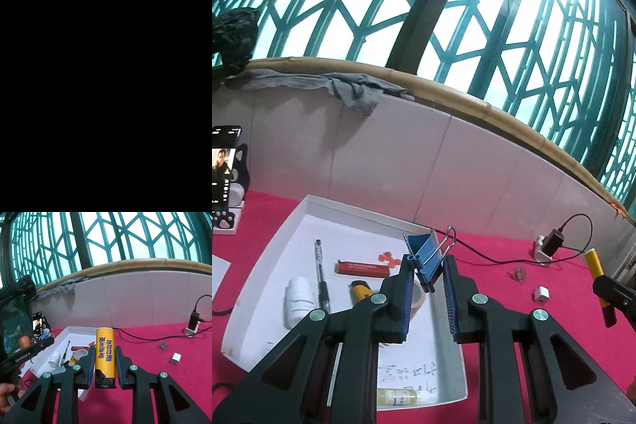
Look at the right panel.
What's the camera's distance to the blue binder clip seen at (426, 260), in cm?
10.6 cm

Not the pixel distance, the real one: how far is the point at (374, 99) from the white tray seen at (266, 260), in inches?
11.4 in

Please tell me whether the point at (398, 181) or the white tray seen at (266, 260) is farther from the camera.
the point at (398, 181)

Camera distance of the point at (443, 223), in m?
0.471 m

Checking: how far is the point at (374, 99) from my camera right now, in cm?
28.7 cm

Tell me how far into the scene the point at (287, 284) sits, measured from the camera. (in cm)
21.0 cm

